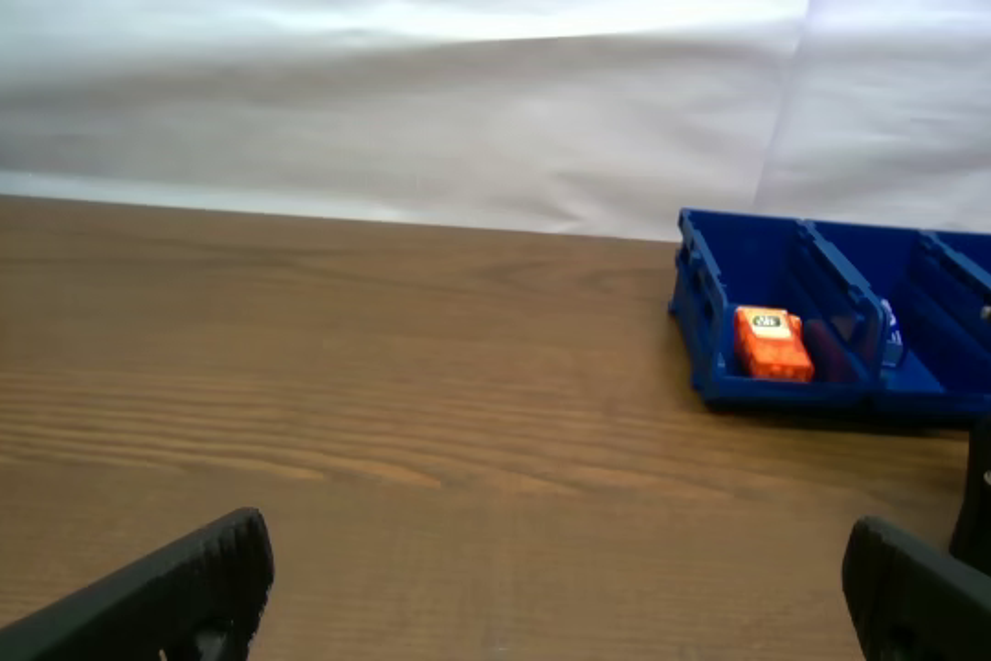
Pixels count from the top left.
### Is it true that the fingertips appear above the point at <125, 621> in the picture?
yes

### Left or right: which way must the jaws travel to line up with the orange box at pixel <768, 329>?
right

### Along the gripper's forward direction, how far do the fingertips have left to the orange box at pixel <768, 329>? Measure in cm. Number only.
28.7

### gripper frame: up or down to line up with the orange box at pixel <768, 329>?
down

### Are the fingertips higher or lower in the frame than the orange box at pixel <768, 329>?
lower

